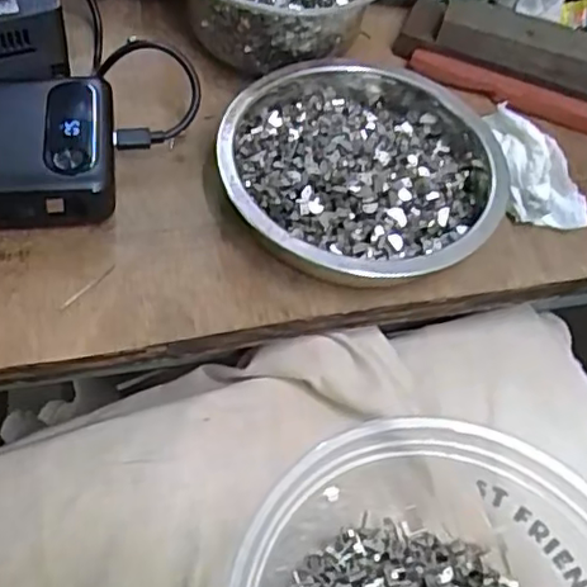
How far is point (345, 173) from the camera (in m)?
0.31
